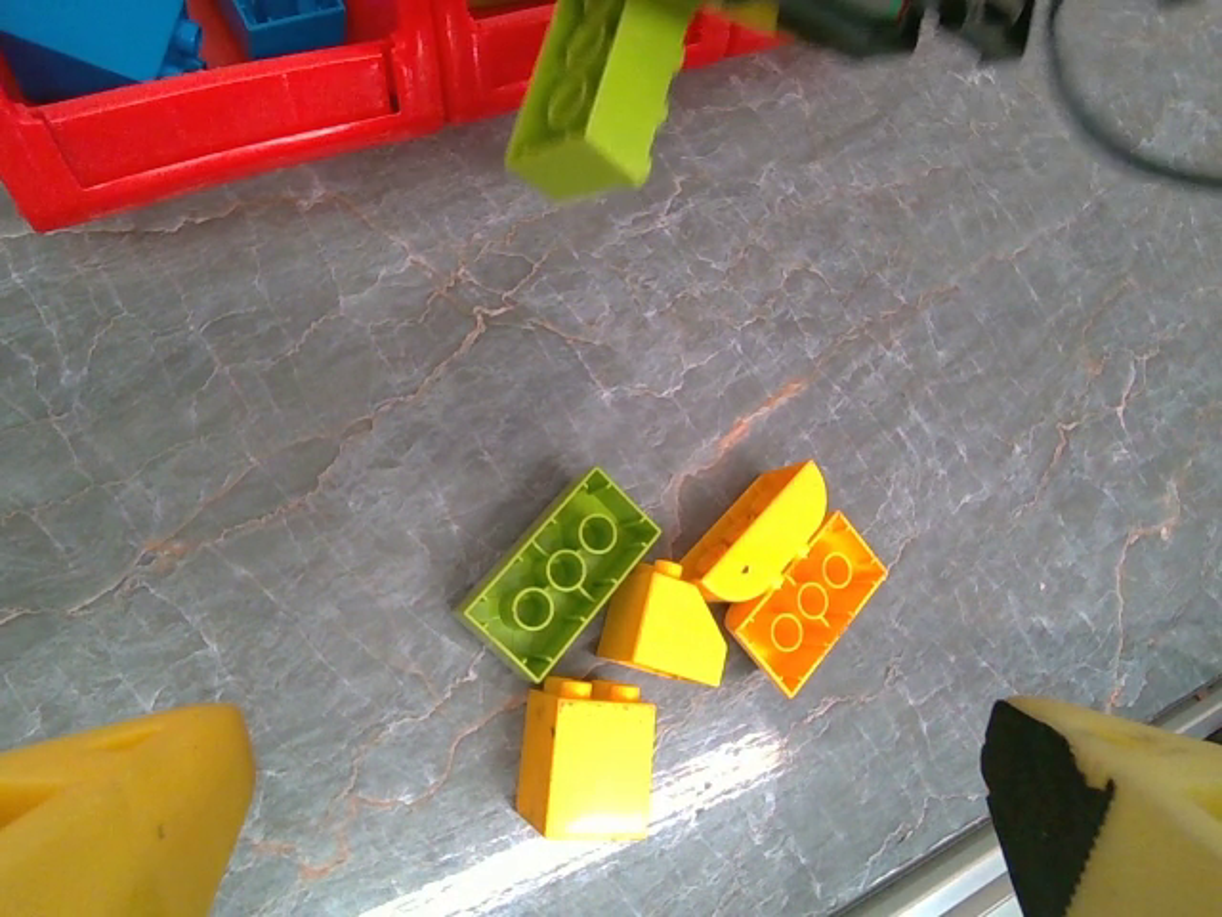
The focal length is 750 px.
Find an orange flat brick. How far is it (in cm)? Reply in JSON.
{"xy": [806, 602], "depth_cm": 27.2}
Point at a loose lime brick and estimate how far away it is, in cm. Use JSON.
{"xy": [558, 575], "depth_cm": 24.5}
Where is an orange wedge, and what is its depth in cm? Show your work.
Location: (663, 627)
Endpoints: (609, 605), (720, 633)
Size in the image = sqrt((720 - 609)^2 + (633 - 605)^2) = 114 px
Real size: about 3.7 cm
Distance from the camera = focal length * real size / size in the image = 750 * 3.7 / 114 = 24.3 cm
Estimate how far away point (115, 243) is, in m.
0.224
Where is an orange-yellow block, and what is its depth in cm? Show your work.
Location: (587, 763)
Endpoints: (580, 840), (594, 680)
Size in the image = sqrt((594 - 580)^2 + (840 - 680)^2) = 161 px
Real size: about 4.8 cm
Distance from the camera = focal length * real size / size in the image = 750 * 4.8 / 161 = 22.4 cm
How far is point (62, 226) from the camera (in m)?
0.198
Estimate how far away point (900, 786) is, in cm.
29.3
